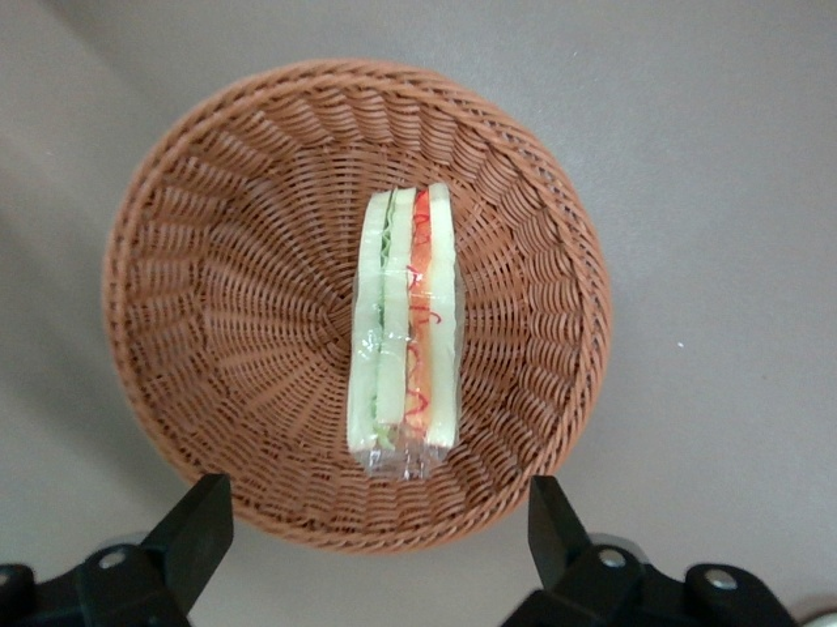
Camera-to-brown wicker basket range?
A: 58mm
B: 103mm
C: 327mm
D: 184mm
C
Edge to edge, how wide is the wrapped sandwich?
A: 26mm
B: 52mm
B
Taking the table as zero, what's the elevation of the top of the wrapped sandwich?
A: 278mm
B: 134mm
B
